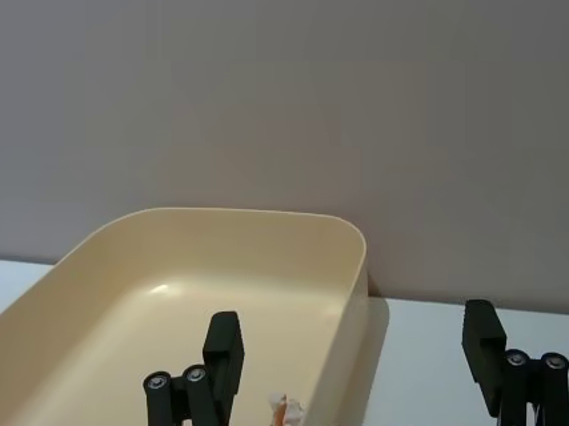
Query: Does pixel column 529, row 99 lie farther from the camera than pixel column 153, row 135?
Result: no
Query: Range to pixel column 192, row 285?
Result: around 504 mm
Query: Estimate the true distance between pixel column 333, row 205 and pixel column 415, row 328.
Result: around 119 mm
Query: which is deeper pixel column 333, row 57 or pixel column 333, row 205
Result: pixel column 333, row 205
